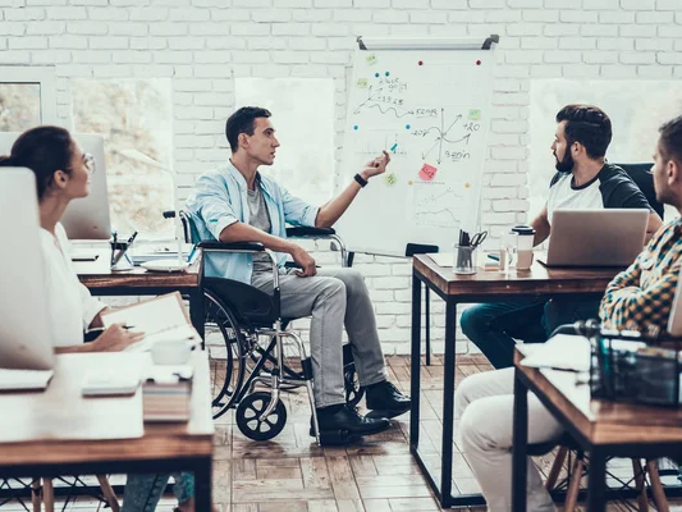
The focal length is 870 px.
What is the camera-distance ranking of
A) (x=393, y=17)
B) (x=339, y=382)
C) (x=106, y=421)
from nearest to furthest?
(x=106, y=421)
(x=339, y=382)
(x=393, y=17)

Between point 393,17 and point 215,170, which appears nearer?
point 215,170

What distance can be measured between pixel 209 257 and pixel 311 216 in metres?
0.57

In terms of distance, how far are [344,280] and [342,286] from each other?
0.17 m

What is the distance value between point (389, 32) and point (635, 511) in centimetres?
259

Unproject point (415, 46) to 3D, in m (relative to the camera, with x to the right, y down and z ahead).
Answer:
(0.34, -0.95, 3.94)

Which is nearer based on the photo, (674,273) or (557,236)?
(674,273)

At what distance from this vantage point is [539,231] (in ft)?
11.0

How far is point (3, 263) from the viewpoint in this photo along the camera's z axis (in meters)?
1.45

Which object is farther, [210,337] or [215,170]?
[210,337]

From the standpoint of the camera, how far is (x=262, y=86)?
4.32 m

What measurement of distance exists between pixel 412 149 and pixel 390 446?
138 cm

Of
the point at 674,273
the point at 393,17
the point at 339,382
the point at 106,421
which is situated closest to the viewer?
the point at 106,421

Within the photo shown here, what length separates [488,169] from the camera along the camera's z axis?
442 cm

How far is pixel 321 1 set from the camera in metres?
4.26

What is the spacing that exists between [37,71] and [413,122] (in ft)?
6.04

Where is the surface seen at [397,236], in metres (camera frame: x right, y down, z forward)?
(0.26, -0.09, 3.99)

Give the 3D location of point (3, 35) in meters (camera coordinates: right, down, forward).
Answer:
(-1.62, -1.06, 4.18)

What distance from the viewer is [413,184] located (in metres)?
3.93

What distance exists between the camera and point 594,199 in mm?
3115

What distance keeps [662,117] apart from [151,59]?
2598 mm

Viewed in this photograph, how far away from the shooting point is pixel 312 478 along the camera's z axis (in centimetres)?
292

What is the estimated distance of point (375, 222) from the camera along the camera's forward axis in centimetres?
402
